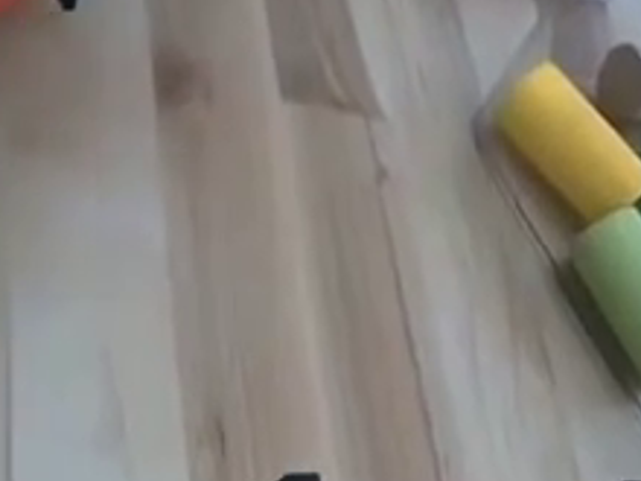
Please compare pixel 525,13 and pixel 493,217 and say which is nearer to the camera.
Pixel 493,217, it seems.
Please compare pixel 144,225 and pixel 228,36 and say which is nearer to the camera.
Pixel 144,225, it seems.
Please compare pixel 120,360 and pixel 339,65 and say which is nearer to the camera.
Pixel 120,360, it seems.
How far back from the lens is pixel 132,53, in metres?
The depth is 0.316 metres.
